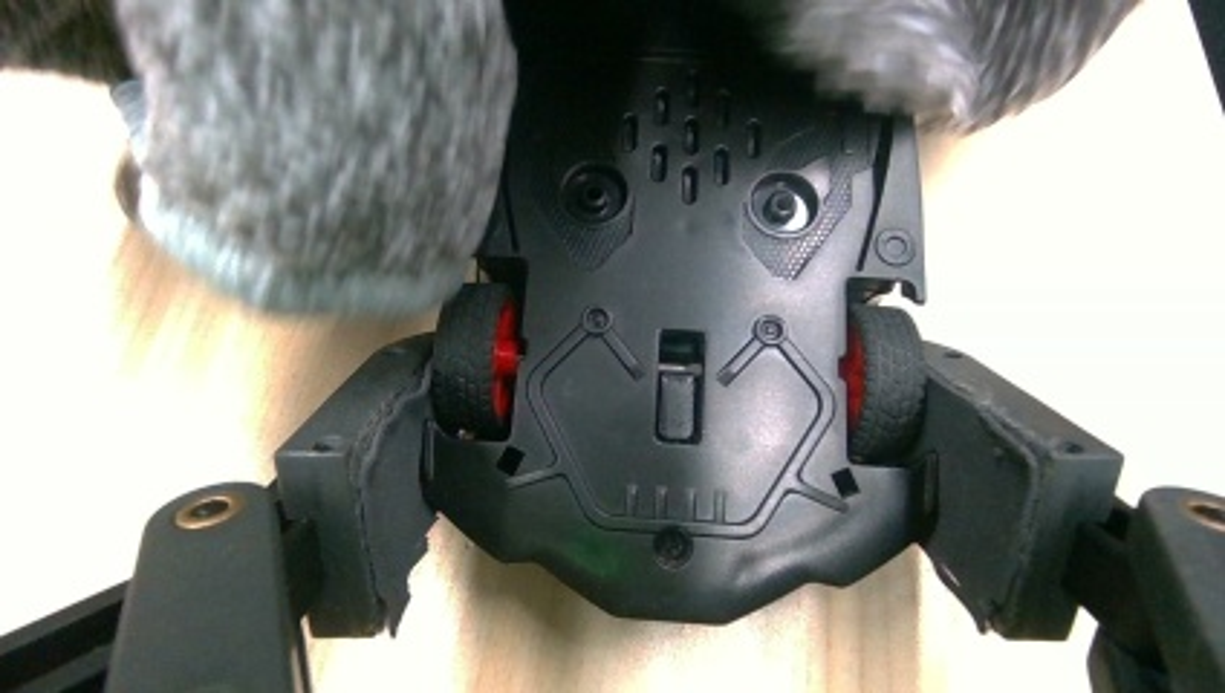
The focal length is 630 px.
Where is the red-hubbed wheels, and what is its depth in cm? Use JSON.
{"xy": [475, 362], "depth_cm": 8.1}
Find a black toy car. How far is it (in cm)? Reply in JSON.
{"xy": [680, 275], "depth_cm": 8.3}
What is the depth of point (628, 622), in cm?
9.5
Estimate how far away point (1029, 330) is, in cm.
11.5
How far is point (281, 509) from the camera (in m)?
0.07
